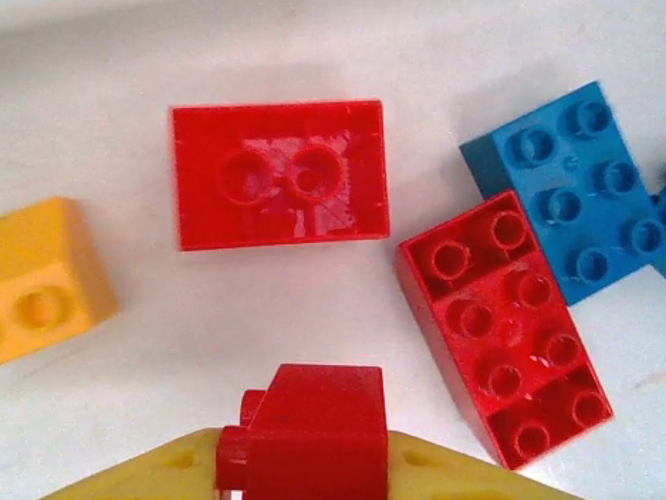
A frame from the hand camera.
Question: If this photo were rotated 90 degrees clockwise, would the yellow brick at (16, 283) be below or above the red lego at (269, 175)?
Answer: Above.

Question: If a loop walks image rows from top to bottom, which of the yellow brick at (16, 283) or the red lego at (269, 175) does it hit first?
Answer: The red lego.

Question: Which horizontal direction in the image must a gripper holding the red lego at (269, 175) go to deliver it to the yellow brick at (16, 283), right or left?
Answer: Left.

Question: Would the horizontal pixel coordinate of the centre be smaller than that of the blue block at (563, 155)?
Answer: Yes.

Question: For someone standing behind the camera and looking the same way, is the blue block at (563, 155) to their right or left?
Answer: Right.

